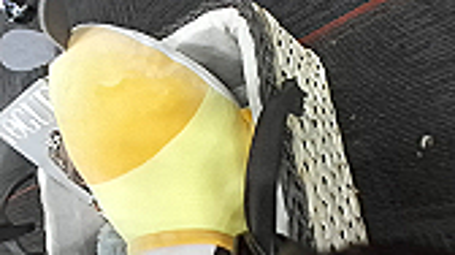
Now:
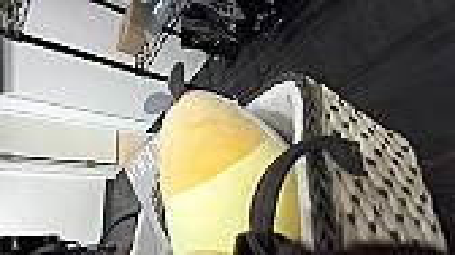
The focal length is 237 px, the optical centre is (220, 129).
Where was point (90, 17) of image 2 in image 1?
out of view
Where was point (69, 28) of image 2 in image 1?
out of view
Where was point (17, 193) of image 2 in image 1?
out of view
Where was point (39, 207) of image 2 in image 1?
out of view
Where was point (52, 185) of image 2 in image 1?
out of view
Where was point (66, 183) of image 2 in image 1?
out of view
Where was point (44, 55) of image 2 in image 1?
out of view
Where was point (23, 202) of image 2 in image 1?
out of view
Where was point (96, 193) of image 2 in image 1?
out of view
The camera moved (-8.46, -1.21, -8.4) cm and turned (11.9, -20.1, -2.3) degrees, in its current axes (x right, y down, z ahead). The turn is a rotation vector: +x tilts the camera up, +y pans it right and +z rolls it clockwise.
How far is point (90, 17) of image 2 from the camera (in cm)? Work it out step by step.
In image 1: out of view, so can't triangulate
Estimated depth: about 96.0 cm
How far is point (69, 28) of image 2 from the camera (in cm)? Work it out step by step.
In image 1: out of view, so can't triangulate
Estimated depth: about 97.6 cm
